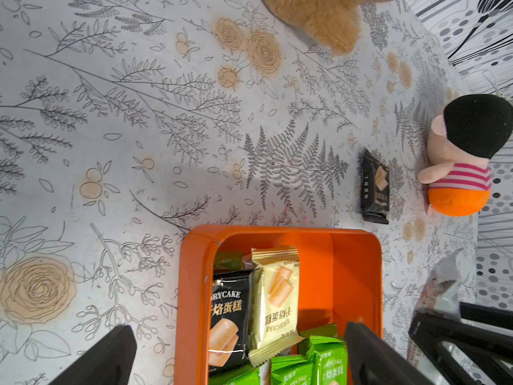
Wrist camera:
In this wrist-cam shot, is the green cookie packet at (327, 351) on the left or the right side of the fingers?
right
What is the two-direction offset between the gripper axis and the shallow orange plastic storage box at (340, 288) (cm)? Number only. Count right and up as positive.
12.4, -11.5
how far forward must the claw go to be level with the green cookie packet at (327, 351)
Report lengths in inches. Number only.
3.0
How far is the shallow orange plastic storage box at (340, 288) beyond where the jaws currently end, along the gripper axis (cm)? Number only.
13.4
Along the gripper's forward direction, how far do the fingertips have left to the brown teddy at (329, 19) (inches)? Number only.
7.2
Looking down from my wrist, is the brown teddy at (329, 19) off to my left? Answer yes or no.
No.
